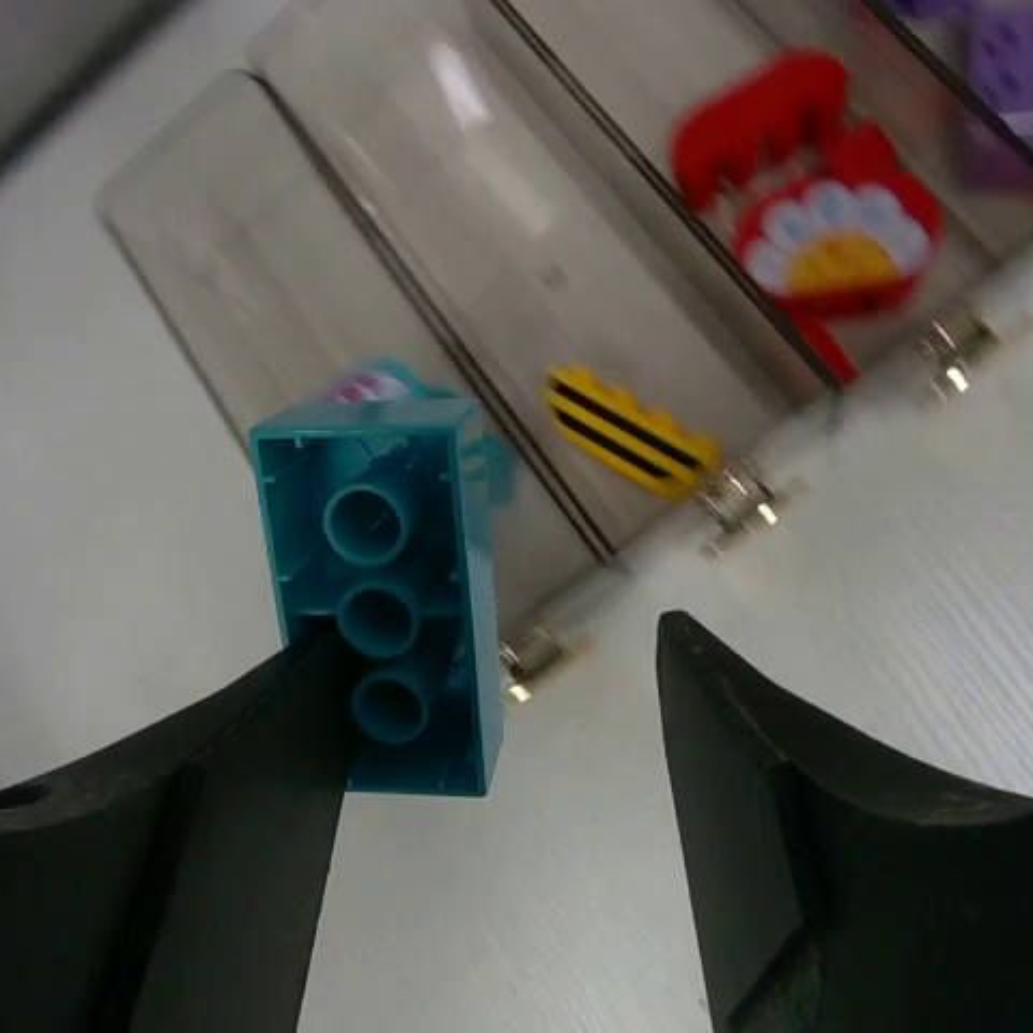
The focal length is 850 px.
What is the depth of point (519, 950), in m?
0.299
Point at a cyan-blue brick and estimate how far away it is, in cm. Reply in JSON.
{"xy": [381, 601], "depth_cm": 13.8}
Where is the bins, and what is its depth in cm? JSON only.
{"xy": [235, 237], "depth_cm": 36.2}
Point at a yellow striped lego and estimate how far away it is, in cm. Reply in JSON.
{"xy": [631, 431], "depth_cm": 27.8}
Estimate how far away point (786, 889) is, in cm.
7.3
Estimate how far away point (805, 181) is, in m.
0.271
